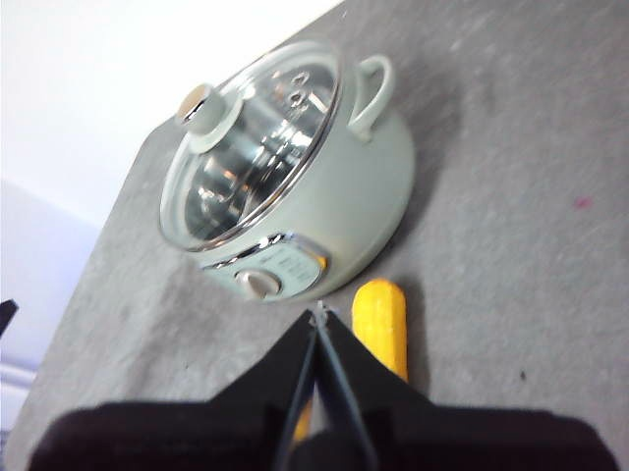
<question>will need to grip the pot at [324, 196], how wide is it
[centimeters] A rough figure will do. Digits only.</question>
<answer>25</answer>
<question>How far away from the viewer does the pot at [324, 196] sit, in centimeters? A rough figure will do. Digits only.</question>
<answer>35</answer>
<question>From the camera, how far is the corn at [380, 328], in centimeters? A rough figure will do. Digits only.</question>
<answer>34</answer>
